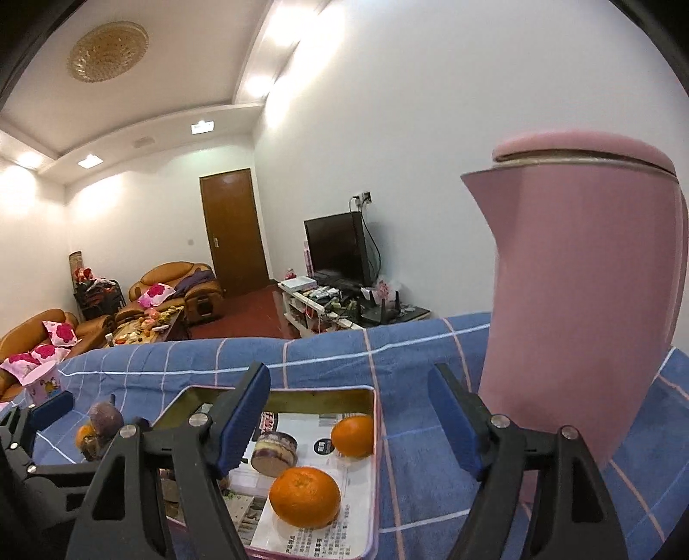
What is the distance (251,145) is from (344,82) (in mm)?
3244

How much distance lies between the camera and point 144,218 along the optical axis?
3177 mm

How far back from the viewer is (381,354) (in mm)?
259

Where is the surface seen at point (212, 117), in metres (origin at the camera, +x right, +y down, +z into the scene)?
(-1.964, -2.602, 2.819)

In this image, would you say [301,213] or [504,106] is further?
[301,213]

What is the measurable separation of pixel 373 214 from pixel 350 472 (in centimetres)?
152.7

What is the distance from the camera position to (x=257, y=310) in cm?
338.3

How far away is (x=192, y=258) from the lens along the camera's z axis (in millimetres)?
3732

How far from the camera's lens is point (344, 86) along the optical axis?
4.588 feet

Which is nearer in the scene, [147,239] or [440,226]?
[440,226]

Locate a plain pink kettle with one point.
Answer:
(586, 302)

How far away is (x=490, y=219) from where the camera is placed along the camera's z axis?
115 millimetres

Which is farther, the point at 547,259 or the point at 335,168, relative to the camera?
the point at 335,168

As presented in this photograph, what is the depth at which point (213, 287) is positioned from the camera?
3078 mm

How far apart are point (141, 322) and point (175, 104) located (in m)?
2.764

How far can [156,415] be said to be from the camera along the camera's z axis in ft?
0.805

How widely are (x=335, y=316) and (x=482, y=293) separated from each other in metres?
0.773

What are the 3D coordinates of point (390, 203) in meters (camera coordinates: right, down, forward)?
(0.239, -0.521, 1.404)
